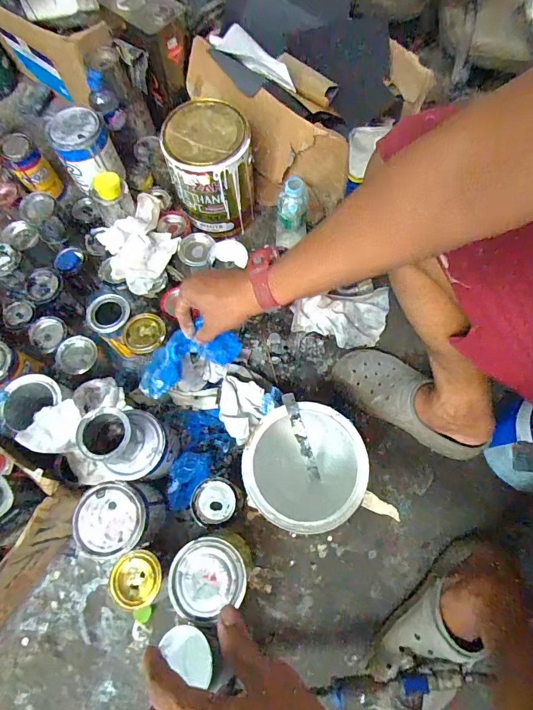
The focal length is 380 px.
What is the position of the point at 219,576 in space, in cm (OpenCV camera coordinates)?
(-6.4, 30.2, 52.5)

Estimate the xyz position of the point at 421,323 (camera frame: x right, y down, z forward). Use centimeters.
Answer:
(20.3, -4.2, 50.3)

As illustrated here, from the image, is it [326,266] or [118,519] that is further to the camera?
[118,519]

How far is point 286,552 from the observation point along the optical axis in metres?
0.656

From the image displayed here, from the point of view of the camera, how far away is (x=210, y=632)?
1.611 feet

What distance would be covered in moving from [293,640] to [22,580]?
0.438 metres

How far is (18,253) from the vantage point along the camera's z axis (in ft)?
2.452

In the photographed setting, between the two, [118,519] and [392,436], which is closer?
[118,519]

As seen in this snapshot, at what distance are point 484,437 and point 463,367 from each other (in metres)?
0.152

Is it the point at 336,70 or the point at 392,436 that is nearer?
the point at 392,436

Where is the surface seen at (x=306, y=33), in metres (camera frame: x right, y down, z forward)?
(0.093, -0.750, 0.897)

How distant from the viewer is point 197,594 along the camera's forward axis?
1.691ft

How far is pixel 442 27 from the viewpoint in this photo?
2.771ft

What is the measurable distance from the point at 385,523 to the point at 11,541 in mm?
605

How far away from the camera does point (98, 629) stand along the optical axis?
62.2 centimetres

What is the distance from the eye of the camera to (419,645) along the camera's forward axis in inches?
21.79

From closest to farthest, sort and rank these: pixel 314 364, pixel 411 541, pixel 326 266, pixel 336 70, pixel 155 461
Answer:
pixel 326 266
pixel 155 461
pixel 411 541
pixel 314 364
pixel 336 70

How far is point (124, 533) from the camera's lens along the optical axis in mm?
547

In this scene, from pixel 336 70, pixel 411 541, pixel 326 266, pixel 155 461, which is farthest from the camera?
pixel 336 70

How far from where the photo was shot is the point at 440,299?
1.512 feet

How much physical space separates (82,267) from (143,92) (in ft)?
1.398

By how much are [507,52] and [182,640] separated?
1.183 metres

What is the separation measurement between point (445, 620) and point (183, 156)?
83.6 centimetres
